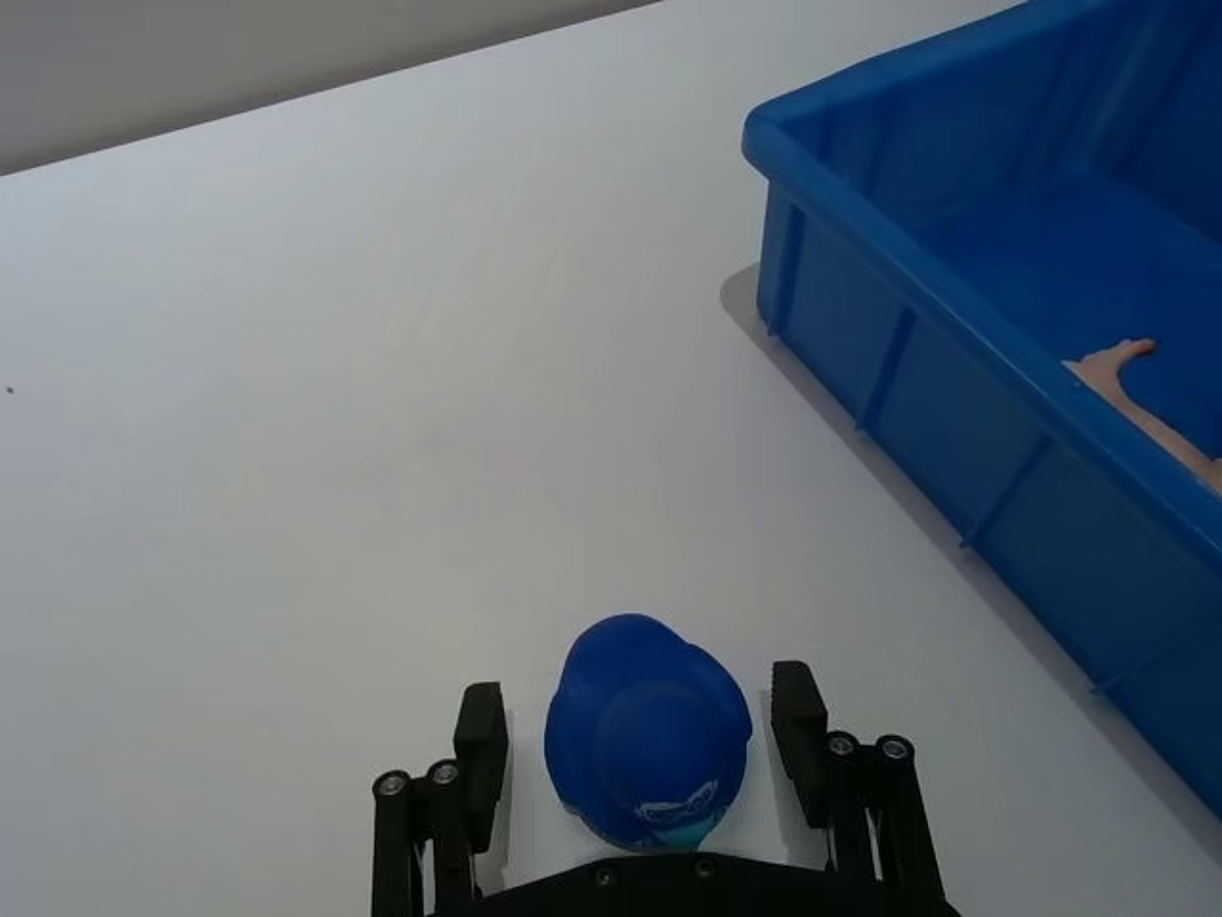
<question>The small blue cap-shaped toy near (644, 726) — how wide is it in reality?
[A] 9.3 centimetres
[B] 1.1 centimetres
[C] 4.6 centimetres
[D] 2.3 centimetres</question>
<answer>[C] 4.6 centimetres</answer>
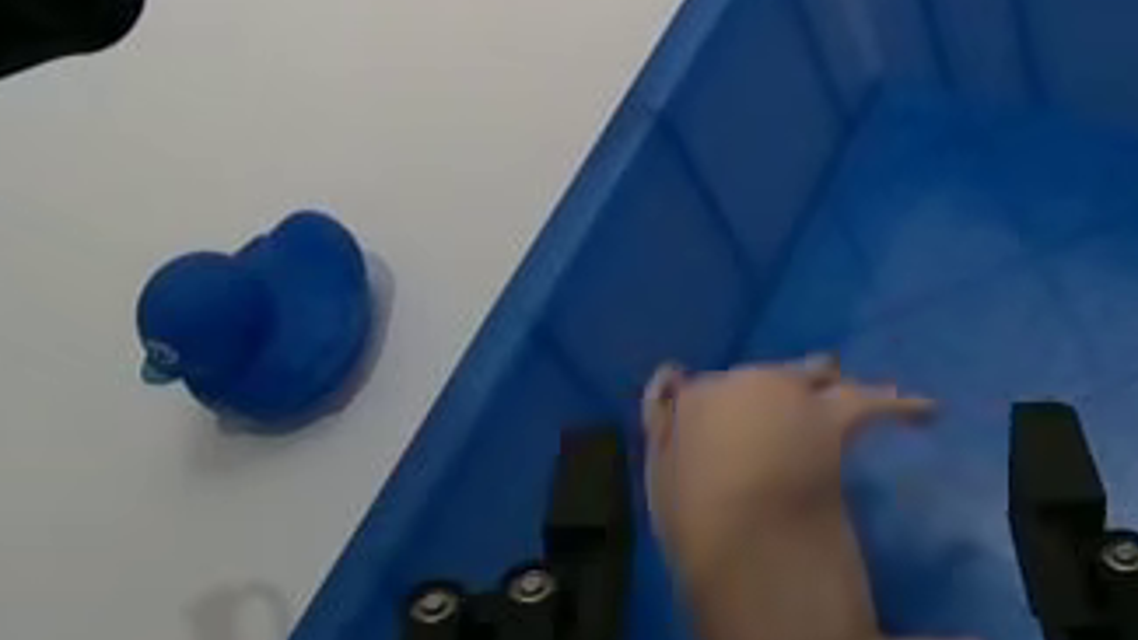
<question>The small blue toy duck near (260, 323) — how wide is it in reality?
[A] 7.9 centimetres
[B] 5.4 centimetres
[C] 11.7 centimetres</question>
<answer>[B] 5.4 centimetres</answer>
